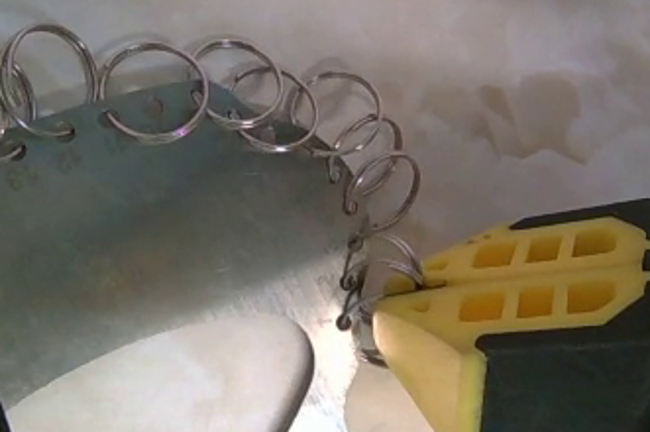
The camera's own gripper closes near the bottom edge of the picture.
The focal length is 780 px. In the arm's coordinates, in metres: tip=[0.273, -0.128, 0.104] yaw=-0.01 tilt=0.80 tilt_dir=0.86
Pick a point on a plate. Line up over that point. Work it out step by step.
Plate: pixel (103, 234)
Where the gripper would land: (156, 339)
Offset right in the picture ≈ -0.012 m
Offset up in the picture ≈ 0.023 m
Picture right, in the arm's axes = (cos(yaw), sin(yaw)) = (cos(-0.01), sin(-0.01)) = (1.000, -0.010)
Picture up, in the arm's axes = (-sin(yaw), cos(yaw)) = (0.010, 1.000)
Move = offset right × picture right + offset up × picture up = -0.012 × (1.000, -0.010) + 0.023 × (0.010, 1.000) = (-0.012, 0.023) m
Target = tip + move = (0.273, -0.128) + (-0.012, 0.023) = (0.261, -0.105) m
Length of the move = √((-0.012)² + 0.023²) = 0.026 m
Lined up already (within 0.02 m)? 0.026 ≥ 0.02, so no
